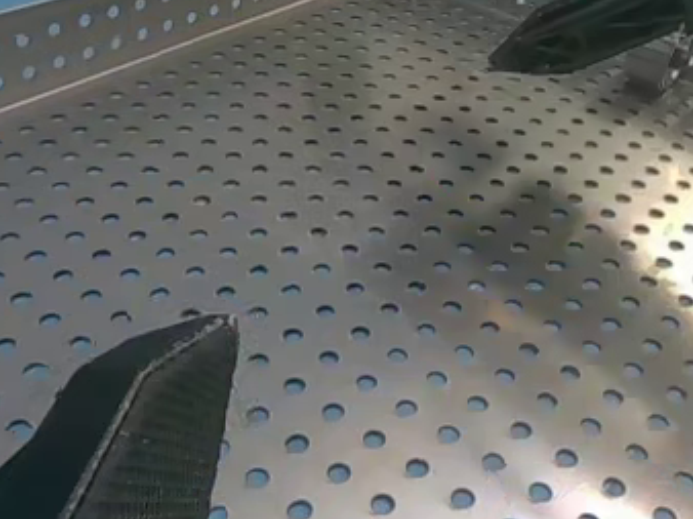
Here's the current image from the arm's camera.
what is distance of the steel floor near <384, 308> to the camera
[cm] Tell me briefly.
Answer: About 26.3cm.
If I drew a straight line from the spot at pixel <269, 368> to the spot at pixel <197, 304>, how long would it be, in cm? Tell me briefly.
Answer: Just about 3.7cm.
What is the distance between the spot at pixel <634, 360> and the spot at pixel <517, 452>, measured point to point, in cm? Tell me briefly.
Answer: Close to 5.7cm.
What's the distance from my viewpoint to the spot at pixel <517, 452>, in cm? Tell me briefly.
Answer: That's 21.6cm.
